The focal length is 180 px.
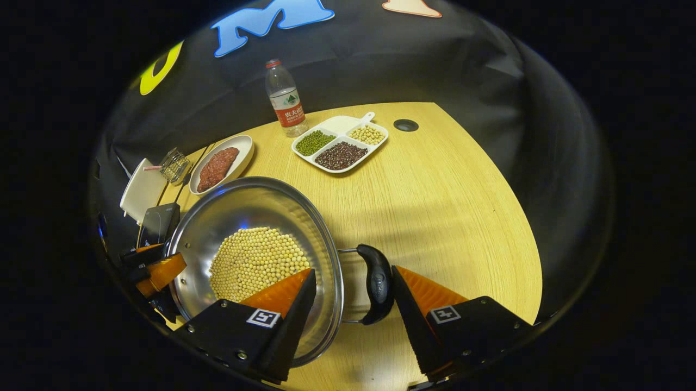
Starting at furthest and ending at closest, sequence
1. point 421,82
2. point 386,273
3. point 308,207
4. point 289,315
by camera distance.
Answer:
point 421,82 → point 308,207 → point 386,273 → point 289,315

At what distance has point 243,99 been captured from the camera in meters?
0.361

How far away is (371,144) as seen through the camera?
0.940ft

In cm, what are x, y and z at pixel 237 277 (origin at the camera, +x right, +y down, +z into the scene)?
(-16.4, 12.9, 19.3)

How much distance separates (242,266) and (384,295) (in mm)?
203

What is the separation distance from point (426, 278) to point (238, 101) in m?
0.619

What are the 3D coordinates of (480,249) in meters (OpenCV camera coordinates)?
(0.169, 0.072, 0.169)

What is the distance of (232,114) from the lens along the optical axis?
399 millimetres

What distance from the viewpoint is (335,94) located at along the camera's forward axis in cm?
39.6

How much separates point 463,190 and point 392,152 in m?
0.140

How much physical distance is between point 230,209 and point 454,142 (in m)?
0.425

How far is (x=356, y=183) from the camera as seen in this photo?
261mm

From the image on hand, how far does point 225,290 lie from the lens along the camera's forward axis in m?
0.179

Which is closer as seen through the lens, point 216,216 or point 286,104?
point 216,216

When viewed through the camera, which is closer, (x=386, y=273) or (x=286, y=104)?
(x=386, y=273)

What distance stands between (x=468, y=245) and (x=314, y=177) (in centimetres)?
25.9

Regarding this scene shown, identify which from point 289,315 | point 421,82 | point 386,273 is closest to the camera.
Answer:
point 289,315

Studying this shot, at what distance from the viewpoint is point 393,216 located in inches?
8.64

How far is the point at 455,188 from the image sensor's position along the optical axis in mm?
227

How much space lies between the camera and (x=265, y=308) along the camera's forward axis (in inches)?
2.98

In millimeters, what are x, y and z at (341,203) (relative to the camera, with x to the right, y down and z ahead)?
(-11, 6, 244)

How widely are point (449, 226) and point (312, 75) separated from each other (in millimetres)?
485

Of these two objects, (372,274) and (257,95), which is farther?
(257,95)
